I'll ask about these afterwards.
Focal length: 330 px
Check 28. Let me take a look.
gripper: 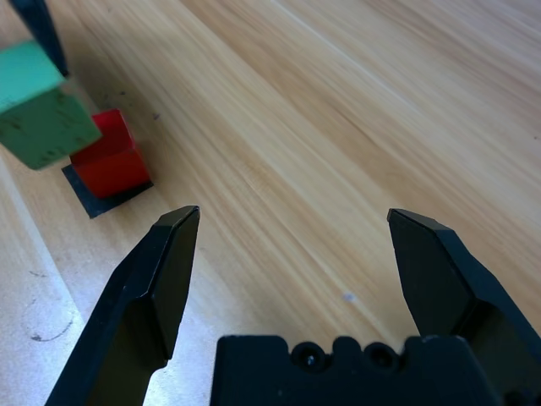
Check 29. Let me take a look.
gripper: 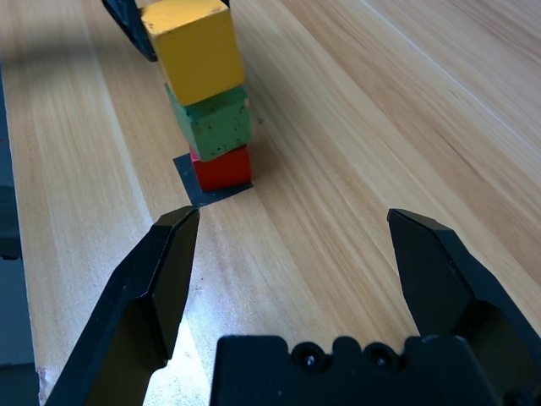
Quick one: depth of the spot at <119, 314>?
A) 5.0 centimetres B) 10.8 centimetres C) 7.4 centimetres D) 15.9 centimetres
C)

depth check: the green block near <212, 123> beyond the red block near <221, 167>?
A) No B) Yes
A)

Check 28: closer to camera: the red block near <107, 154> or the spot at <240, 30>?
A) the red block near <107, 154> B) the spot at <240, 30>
A)

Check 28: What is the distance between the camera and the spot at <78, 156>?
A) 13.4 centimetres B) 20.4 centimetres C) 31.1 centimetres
B)

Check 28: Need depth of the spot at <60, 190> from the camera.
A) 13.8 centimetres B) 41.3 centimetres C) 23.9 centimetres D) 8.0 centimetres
C)

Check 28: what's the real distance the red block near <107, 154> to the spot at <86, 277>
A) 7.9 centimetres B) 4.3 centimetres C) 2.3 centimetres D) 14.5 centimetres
A)

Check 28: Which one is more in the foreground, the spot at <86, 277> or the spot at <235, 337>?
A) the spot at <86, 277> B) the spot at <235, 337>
B)

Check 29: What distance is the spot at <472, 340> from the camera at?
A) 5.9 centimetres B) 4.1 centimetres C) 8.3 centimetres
C)

